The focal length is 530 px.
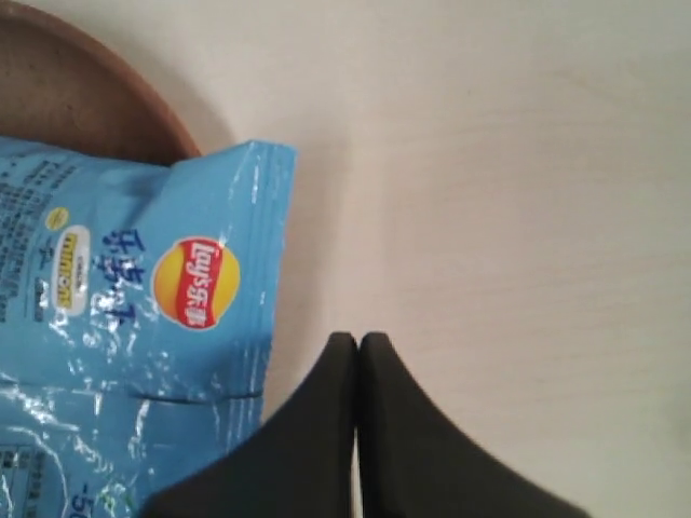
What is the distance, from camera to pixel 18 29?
14.5cm

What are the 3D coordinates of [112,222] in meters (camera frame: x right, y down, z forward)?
(-0.051, -0.003, 0.118)

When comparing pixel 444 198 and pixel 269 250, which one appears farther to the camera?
pixel 444 198

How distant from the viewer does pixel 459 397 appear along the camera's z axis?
162 millimetres

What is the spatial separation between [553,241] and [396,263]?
4.4 centimetres

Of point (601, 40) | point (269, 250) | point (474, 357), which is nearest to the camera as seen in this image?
point (269, 250)

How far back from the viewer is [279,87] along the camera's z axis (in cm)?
14.9

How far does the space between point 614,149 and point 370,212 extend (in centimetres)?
6.7

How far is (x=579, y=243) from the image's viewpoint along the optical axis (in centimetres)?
14.9

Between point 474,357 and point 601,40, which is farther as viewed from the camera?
point 474,357

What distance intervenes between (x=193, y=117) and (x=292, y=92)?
29 mm

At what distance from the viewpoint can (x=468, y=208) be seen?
15.1 cm

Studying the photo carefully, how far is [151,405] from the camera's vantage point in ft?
0.396

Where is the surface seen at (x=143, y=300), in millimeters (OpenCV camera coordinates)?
(-44, 14, 117)

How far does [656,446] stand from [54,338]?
16.6 centimetres

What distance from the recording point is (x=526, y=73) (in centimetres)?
14.2

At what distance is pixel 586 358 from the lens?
15.6 centimetres

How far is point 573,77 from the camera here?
0.463ft

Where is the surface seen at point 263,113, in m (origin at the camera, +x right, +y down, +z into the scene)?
(-0.023, -0.035, 0.151)

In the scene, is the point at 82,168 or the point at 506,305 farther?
the point at 506,305

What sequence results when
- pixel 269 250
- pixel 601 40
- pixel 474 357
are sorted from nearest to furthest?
pixel 269 250
pixel 601 40
pixel 474 357

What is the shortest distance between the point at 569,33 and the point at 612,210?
4.9 centimetres

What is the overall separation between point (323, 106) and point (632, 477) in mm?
144
